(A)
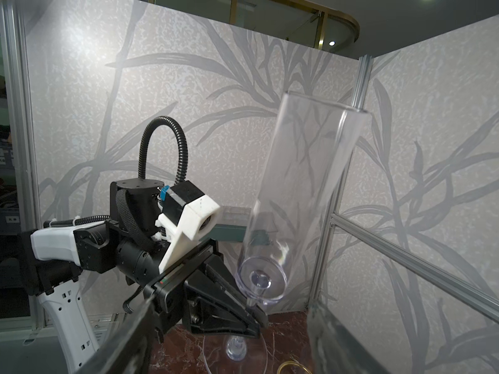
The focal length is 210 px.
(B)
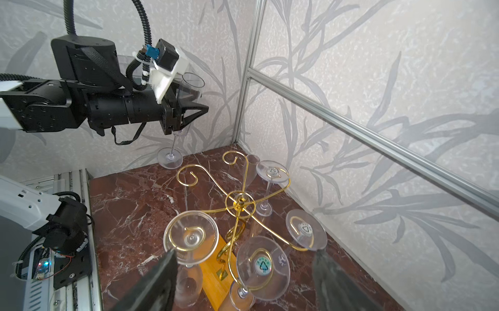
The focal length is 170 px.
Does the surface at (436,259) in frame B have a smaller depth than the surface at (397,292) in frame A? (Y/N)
Y.
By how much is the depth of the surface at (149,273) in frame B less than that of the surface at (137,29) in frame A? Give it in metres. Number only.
0.477
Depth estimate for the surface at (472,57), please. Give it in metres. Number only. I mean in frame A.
0.548
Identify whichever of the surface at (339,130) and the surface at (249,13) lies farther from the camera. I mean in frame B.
surface at (249,13)
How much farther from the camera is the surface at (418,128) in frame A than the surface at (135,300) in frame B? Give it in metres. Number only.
0.585
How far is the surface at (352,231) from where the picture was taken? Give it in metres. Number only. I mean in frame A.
0.787
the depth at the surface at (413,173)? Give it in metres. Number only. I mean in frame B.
0.498
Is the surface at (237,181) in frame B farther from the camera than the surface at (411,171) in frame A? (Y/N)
Y.
